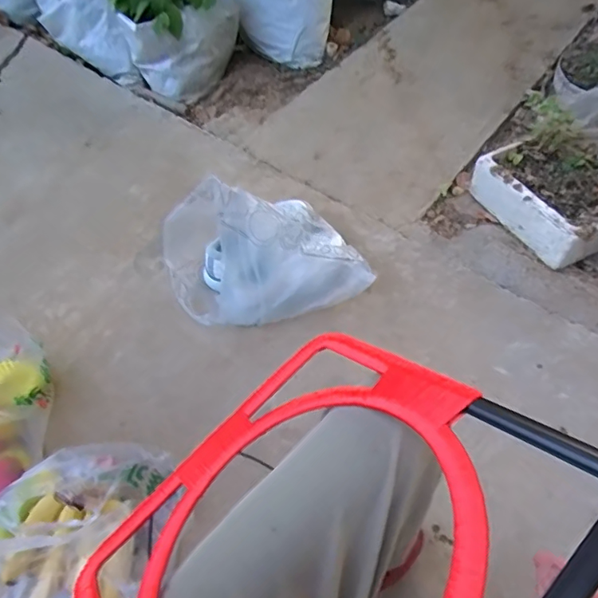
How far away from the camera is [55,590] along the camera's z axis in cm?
72.9

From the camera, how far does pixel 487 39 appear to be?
5.034 feet

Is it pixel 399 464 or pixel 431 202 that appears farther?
pixel 431 202

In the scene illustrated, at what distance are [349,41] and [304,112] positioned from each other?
1.315 ft

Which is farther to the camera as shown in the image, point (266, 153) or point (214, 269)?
point (266, 153)

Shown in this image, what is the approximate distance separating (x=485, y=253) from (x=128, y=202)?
2.928 ft

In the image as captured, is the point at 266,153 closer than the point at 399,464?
No

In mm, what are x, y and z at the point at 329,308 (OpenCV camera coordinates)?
(61, 18, 984)

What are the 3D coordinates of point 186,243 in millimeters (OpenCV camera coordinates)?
(-234, -116, 1018)

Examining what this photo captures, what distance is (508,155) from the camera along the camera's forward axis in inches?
45.55

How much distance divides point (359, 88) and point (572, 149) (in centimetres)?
60.5

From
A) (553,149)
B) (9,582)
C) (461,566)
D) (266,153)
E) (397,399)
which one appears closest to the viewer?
(461,566)

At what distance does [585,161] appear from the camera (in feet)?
3.671

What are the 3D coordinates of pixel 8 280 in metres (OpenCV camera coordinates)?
(-0.659, -0.043, 1.100)

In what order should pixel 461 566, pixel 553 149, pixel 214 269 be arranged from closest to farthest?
pixel 461 566 < pixel 214 269 < pixel 553 149

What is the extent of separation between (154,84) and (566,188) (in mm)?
1224

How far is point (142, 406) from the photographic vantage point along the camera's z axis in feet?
2.995

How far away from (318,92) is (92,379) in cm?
104.0

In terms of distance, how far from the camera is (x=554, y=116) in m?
1.136

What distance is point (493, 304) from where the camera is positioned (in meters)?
1.014

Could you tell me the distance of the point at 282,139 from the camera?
134.5 centimetres

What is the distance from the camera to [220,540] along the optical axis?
15.68 inches

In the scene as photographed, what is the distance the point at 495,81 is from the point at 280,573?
146.7 centimetres
